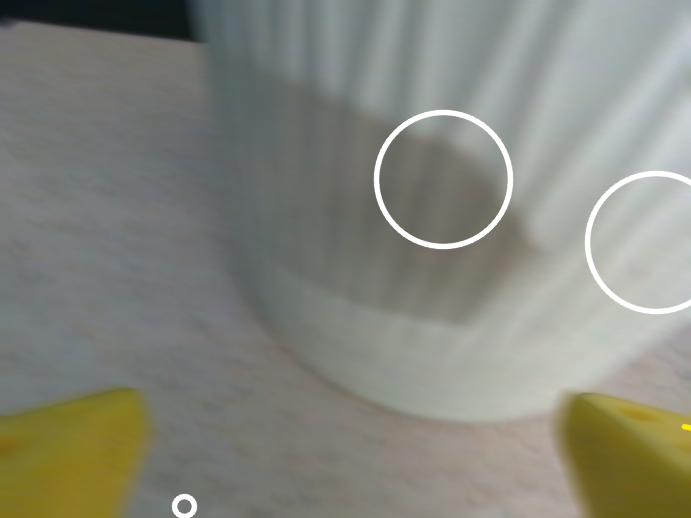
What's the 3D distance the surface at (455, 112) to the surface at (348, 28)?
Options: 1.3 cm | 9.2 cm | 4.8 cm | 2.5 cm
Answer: 2.5 cm
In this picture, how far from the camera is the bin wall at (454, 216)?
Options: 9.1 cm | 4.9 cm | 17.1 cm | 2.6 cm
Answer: 9.1 cm
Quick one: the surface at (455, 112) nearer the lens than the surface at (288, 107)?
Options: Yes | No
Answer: Yes
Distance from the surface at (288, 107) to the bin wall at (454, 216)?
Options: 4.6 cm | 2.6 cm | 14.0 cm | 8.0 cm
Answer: 4.6 cm
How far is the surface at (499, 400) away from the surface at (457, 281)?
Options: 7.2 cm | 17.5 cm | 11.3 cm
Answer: 7.2 cm
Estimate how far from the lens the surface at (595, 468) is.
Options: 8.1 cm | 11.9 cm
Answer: 8.1 cm
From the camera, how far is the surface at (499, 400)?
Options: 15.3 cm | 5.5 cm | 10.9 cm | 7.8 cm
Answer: 15.3 cm
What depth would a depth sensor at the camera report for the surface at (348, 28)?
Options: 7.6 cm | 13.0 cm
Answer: 7.6 cm
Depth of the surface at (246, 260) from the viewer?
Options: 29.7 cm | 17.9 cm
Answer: 17.9 cm
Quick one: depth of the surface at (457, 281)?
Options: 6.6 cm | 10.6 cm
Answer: 10.6 cm
